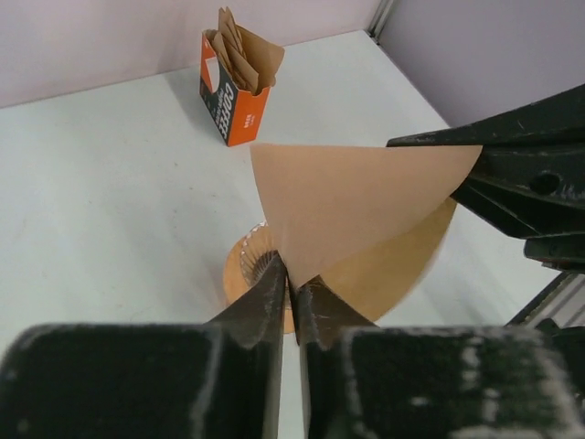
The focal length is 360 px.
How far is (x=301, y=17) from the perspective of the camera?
29.90 inches

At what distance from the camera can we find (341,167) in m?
0.167

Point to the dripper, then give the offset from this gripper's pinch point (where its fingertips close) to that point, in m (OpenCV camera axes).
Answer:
(254, 261), offset (-0.043, 0.025, 0.241)

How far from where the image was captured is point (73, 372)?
3.2 centimetres

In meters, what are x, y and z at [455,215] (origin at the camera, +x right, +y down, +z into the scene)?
(0.309, -0.013, 0.687)

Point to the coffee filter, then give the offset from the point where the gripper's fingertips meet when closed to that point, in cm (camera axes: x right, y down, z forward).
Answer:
(356,206), offset (2.7, -2.4, 0.0)

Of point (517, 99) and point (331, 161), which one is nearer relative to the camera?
point (331, 161)

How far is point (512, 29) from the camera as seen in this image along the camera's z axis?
2.246ft

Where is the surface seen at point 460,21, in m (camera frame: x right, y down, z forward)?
(0.352, -0.429, 0.756)

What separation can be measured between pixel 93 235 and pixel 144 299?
0.392ft

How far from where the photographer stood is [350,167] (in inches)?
6.54

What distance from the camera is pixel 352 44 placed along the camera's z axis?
850mm

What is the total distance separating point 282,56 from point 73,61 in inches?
13.57

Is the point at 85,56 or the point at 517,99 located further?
the point at 517,99

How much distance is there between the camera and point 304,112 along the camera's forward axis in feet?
2.325

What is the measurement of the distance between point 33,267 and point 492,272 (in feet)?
2.386

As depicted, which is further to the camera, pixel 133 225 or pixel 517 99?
pixel 517 99

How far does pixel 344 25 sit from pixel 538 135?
850 mm

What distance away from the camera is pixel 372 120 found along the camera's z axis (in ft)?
2.452
